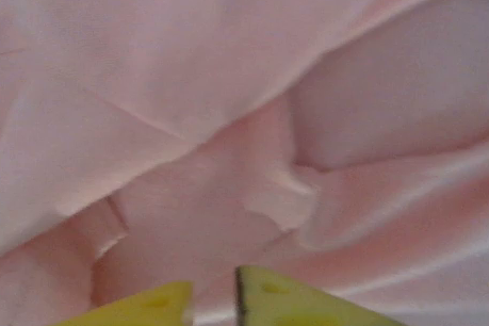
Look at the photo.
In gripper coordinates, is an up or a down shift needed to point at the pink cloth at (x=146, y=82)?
Up
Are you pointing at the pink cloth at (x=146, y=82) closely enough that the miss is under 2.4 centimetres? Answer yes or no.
No
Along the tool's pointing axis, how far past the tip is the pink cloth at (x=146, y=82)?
Approx. 1.9 inches
